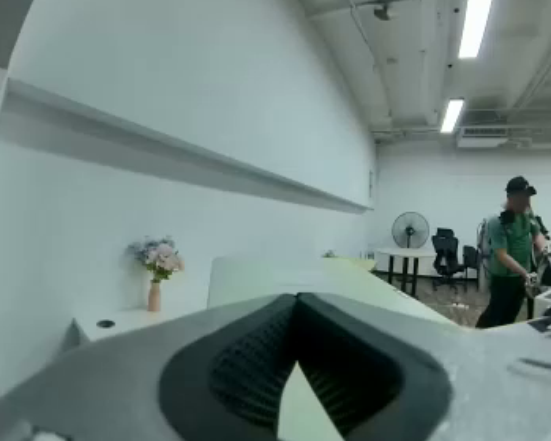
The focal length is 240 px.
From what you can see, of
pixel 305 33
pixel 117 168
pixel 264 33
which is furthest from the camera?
pixel 305 33

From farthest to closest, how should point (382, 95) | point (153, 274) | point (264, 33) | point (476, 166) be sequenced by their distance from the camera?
point (476, 166)
point (382, 95)
point (264, 33)
point (153, 274)

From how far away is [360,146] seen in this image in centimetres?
353.1

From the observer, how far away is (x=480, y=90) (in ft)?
8.735

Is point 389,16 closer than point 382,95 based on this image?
Yes

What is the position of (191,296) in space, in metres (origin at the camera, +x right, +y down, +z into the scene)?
(-0.434, 0.400, 1.219)

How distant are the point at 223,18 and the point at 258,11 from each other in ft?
1.248

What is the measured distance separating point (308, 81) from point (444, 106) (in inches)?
120.63

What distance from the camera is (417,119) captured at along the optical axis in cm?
381.4

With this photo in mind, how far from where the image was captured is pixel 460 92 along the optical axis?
287.0cm

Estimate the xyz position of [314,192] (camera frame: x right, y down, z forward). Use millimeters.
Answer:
(390, -279, 2325)

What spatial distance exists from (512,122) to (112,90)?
5760mm

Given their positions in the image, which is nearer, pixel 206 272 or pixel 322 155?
pixel 206 272

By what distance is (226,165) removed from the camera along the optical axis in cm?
137.4

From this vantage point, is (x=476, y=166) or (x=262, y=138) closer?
(x=262, y=138)

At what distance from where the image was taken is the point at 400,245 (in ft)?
14.697

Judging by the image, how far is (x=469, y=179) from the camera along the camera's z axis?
12.948 ft

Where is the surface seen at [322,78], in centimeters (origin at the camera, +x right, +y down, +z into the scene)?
(46.8, -143.6, 210.9)

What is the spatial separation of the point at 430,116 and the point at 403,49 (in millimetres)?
1953

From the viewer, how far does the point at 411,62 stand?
2.381 meters

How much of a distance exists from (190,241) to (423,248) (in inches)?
168.46

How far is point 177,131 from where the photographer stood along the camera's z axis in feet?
2.905

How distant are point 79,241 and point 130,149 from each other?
408 millimetres
